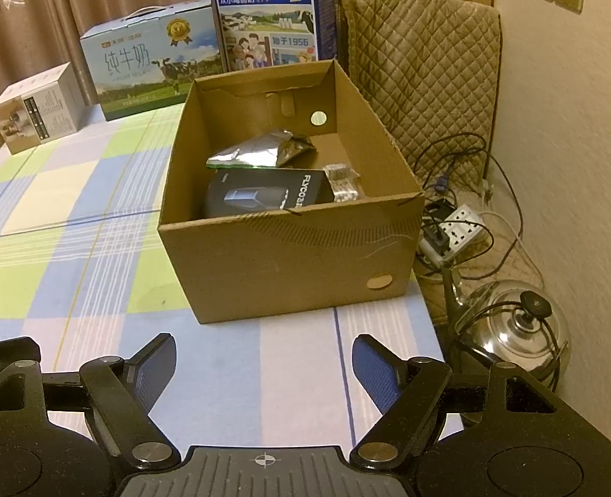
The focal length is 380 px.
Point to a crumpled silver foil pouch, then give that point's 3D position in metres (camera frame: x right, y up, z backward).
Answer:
(261,151), at (-0.049, 0.109, -0.421)

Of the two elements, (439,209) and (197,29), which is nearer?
(197,29)

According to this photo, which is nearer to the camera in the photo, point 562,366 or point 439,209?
point 562,366

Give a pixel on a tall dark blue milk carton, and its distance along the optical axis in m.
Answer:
(273, 14), 0.620 m

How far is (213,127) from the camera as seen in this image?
55.7 centimetres

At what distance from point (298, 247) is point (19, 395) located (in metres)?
0.250

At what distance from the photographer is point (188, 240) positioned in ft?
0.933

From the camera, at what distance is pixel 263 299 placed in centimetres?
34.7

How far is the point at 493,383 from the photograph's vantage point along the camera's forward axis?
78mm

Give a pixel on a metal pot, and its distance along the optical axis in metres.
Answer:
(518, 331), 0.504 metres

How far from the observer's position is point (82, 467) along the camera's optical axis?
0.046 metres

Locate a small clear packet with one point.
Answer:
[343, 184]

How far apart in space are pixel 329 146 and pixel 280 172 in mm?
206

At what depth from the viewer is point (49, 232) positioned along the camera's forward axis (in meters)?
0.476

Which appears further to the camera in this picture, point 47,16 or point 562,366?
point 47,16

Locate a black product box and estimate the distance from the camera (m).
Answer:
[266,197], 0.380 m

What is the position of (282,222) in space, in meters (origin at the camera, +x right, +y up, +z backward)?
(-0.017, 0.020, -0.286)

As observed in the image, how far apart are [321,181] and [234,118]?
24.7cm

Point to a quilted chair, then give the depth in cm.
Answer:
[420, 63], 77.2 cm

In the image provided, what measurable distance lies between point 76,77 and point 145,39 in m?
0.308

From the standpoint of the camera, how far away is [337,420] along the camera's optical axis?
295 millimetres

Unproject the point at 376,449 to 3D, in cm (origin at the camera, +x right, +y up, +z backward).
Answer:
(1.3, -3.4, -5.9)

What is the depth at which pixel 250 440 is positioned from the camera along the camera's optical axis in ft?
0.936
